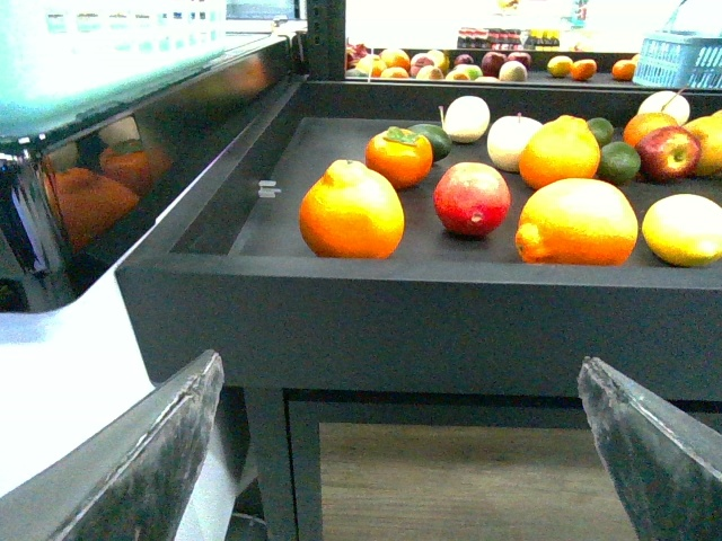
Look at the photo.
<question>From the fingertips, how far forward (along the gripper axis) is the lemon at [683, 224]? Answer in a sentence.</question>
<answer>For the fingertips to be even with the lemon at [683, 224], the arm must advance 27.5 centimeters.</answer>
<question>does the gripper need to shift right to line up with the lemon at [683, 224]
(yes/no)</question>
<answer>yes</answer>
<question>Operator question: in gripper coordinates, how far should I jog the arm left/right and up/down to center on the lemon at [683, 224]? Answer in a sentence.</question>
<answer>Aligning the claw with the lemon at [683, 224] in the gripper frame takes 26.8 centimeters to the right and 8.4 centimeters down.</answer>
